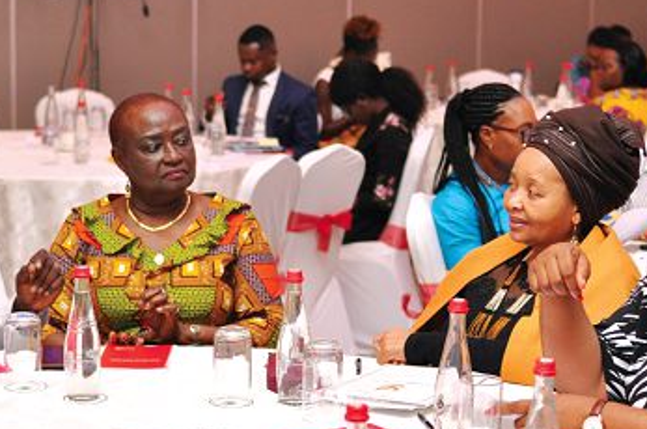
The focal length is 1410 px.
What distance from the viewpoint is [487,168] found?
4151 mm

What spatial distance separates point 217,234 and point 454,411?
1.26 m

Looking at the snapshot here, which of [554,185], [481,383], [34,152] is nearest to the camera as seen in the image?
[481,383]

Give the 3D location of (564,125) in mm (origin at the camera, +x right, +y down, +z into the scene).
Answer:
(533, -196, 3123)

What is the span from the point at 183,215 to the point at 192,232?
67mm

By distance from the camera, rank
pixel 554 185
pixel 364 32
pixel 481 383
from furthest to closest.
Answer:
pixel 364 32
pixel 554 185
pixel 481 383

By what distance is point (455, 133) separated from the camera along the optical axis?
4171mm

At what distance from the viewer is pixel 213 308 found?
344 cm

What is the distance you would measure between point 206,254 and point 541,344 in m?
1.05

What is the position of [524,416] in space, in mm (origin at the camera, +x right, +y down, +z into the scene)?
(353, 355, 2467)

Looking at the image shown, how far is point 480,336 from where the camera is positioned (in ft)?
10.4

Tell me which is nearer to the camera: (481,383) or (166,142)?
(481,383)

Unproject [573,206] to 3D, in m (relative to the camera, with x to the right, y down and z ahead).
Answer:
(0.56, -0.02, 3.15)

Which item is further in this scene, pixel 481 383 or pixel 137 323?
pixel 137 323

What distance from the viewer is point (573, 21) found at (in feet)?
41.6

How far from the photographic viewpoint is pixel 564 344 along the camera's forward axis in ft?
8.45

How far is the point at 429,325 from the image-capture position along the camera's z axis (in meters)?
3.40

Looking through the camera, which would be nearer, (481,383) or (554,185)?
(481,383)

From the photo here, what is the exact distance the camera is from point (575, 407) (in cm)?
237

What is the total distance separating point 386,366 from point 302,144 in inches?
206

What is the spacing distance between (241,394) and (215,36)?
7.48 m

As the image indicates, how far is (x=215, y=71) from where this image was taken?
997 centimetres

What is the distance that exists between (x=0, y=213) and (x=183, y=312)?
91.5 inches
